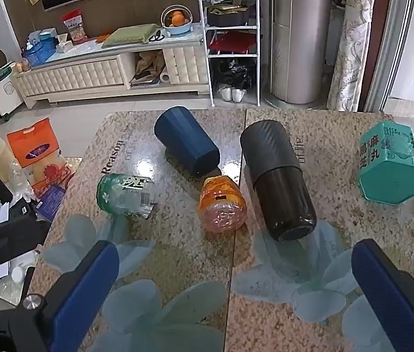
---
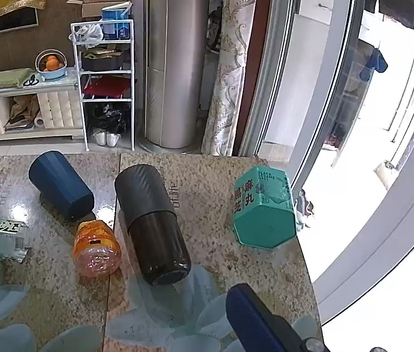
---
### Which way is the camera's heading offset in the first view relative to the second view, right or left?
Left

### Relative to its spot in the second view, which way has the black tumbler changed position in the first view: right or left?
Right

